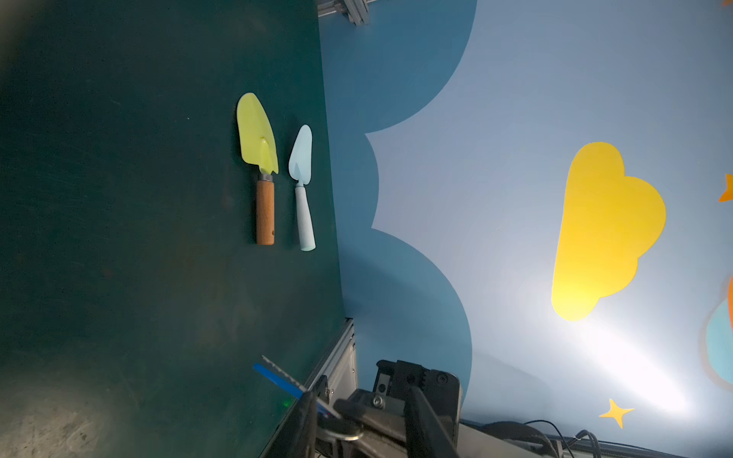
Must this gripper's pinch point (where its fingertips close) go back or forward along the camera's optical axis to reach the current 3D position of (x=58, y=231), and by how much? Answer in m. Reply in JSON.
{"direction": "forward", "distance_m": 0.071}

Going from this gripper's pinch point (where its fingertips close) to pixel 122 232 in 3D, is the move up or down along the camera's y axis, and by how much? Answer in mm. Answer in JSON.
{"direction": "up", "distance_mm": 67}

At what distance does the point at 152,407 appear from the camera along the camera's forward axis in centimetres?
21.9

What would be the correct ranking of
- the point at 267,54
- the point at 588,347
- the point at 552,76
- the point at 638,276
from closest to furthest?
the point at 267,54 < the point at 552,76 < the point at 638,276 < the point at 588,347

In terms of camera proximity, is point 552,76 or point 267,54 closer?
point 267,54

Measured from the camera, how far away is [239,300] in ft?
1.043

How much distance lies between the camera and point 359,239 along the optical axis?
2.188 ft

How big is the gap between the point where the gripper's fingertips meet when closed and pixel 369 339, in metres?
0.657

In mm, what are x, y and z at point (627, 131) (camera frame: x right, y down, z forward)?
(512, -221, 494)

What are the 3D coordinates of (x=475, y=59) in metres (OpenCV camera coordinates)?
(0.235, -0.370, 0.524)

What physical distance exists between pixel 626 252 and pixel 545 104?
334 mm

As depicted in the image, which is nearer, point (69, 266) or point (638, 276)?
point (69, 266)

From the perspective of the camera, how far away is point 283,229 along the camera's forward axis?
409mm

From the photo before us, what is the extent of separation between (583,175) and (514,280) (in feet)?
0.792

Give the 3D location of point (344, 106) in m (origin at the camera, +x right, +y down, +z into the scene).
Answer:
(-0.038, -0.322, 0.599)

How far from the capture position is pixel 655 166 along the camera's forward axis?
49.7 cm

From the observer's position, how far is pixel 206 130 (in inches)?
10.67

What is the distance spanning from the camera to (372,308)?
2.307 feet

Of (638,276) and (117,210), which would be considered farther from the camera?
(638,276)

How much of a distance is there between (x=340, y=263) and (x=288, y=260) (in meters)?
0.257

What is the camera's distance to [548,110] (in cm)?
51.4

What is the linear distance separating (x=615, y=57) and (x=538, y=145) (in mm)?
174

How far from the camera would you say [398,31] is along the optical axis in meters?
0.544

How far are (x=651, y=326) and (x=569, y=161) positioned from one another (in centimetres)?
38.4

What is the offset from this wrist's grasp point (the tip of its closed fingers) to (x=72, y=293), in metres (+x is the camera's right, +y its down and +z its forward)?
(-0.192, -0.027, 0.077)

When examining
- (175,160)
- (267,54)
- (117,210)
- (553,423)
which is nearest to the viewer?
(117,210)

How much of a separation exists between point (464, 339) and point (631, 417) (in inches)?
16.24
